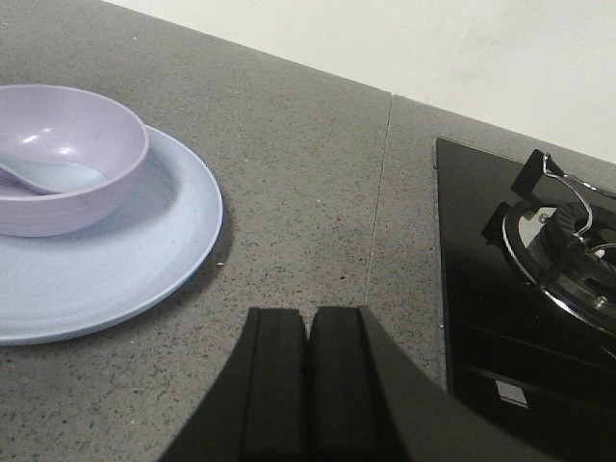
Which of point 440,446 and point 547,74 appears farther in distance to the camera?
point 547,74

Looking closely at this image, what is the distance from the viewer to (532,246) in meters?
0.424

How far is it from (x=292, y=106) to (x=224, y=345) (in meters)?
0.340

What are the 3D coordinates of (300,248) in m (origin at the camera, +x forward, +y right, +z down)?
(0.371, -0.005, 0.026)

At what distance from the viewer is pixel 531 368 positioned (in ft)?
1.077

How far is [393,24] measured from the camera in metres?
0.608

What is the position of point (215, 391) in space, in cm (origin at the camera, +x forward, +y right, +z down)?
(8.0, -1.5, 2.9)

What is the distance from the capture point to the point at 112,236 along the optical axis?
1.053 feet

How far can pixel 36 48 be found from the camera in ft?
1.683

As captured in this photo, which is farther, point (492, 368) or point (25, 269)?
point (492, 368)

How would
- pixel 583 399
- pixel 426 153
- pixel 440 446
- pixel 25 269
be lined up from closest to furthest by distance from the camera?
pixel 440 446
pixel 25 269
pixel 583 399
pixel 426 153

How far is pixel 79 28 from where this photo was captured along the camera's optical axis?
57.8 centimetres

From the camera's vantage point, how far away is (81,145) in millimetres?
367

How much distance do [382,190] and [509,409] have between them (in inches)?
9.03

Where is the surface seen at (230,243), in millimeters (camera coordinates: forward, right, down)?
(354, -57, 21)

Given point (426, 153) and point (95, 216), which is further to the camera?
point (426, 153)

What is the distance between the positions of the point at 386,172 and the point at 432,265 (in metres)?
0.131

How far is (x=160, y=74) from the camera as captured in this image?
53.6 cm

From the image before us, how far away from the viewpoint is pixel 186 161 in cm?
37.6

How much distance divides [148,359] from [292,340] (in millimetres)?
203

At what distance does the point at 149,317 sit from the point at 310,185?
0.202m

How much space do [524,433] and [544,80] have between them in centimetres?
47.7

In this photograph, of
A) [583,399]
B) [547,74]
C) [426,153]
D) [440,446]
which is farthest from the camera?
[547,74]
